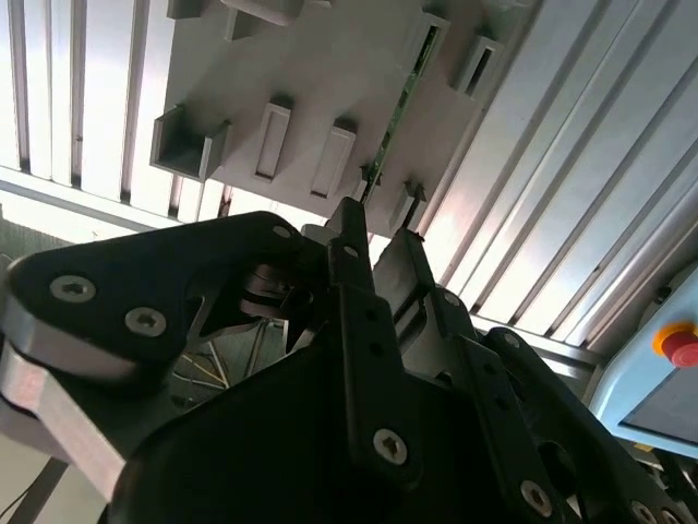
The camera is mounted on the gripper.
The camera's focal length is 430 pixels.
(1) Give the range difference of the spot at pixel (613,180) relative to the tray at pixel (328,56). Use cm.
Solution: 4.4 cm
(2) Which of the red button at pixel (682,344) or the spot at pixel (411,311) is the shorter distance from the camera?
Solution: the spot at pixel (411,311)
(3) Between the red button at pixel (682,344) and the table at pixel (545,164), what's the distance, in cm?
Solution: 18.1 cm
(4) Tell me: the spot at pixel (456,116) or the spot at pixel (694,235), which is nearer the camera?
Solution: the spot at pixel (456,116)
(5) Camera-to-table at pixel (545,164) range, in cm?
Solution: 32.3 cm
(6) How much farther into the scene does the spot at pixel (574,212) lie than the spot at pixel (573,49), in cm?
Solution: 6.1 cm
